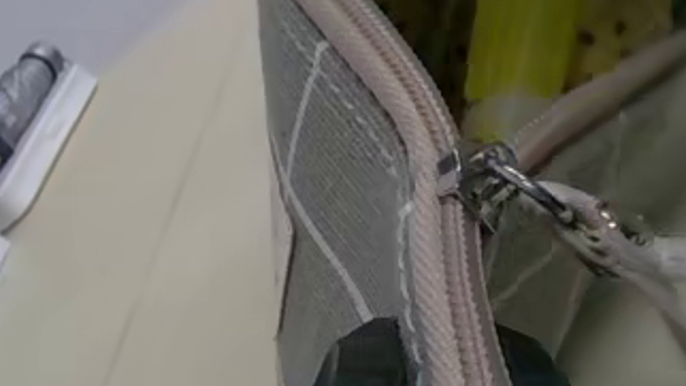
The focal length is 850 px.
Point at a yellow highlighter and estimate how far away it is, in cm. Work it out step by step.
Location: (529, 7)
Edge pixels: (471, 37), (572, 57)
Apparent size = √((572 − 471)² + (57 − 37)²) = 103 px
Physical size ≈ 2.3 cm
Distance from the camera = focal length × physical size / apparent size = 850 × 2.3 / 103 = 19.0 cm
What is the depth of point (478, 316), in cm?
7.1
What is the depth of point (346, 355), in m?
0.078
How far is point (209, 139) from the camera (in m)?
0.456
